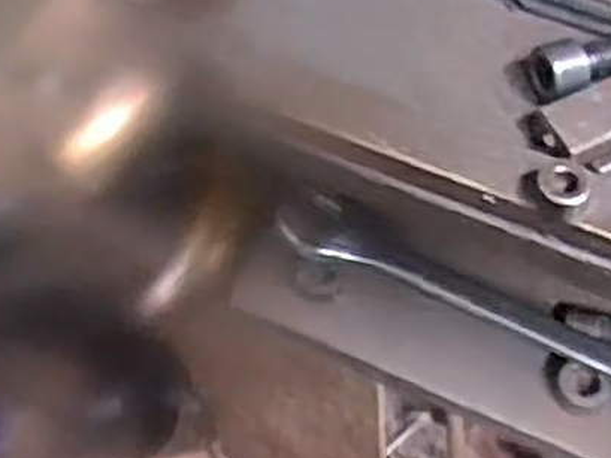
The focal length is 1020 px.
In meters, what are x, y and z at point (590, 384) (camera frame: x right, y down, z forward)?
(0.096, 0.052, 0.337)

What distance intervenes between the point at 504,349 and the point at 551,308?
0.023 metres

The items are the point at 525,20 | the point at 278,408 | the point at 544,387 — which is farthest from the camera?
the point at 278,408

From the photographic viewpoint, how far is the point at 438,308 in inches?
14.12

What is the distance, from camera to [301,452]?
1.030 m

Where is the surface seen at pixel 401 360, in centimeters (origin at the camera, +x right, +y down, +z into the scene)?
(3.4, 4.6, 36.0)

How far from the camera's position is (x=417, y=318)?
1.183 ft

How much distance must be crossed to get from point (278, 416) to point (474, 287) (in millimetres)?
638

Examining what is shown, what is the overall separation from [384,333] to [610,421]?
0.272 feet

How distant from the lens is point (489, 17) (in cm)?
27.4

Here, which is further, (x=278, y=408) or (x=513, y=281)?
(x=278, y=408)

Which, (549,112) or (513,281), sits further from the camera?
(513,281)

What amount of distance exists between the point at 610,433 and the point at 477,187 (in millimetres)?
141

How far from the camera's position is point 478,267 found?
36.7 centimetres

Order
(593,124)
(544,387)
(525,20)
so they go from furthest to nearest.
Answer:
1. (544,387)
2. (525,20)
3. (593,124)

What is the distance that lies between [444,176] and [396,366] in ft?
0.443

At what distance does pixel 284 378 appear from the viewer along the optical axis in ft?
2.955

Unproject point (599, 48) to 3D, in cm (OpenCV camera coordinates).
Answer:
(7.5, -4.6, 25.4)

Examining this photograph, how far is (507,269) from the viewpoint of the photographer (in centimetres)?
36.5

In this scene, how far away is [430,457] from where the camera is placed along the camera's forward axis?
1275 millimetres

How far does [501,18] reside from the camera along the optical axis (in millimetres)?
273

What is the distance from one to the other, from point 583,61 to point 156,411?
3.427ft
